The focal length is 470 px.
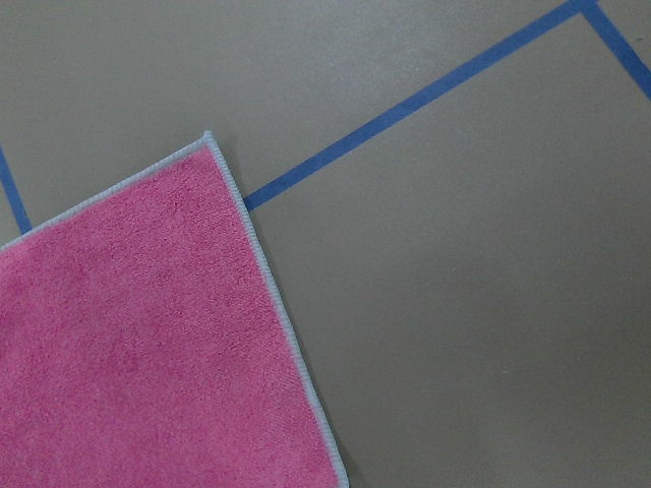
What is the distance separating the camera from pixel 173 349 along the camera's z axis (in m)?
0.31

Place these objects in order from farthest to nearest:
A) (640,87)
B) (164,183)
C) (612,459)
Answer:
(164,183)
(640,87)
(612,459)

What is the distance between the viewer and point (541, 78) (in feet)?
0.92

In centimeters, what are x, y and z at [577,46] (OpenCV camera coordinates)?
(15.0, -11.7, 27.8)

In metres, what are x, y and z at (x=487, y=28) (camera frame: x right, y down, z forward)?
(0.101, -0.133, 0.291)

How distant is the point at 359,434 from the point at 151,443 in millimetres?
135

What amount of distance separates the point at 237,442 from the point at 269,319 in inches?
3.03

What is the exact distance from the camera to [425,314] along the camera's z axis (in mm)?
278

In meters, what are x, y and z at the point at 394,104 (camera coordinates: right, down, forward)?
(0.044, -0.088, 0.298)

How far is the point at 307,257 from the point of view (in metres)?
0.30

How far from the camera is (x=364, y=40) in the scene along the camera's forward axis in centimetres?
30.8

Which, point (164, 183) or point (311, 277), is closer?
point (311, 277)

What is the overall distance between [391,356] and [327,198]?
10.5 cm

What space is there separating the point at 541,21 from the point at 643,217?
13.1 cm

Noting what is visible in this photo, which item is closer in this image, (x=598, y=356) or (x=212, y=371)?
(x=598, y=356)

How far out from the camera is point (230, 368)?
297mm

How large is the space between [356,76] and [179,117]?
12.8 cm

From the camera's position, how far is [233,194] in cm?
31.1

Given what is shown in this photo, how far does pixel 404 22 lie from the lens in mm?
304

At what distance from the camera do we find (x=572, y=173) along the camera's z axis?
27.0 centimetres

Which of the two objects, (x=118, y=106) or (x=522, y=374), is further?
(x=118, y=106)

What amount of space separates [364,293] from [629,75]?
19.9cm

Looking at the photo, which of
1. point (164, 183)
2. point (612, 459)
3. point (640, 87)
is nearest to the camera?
point (612, 459)
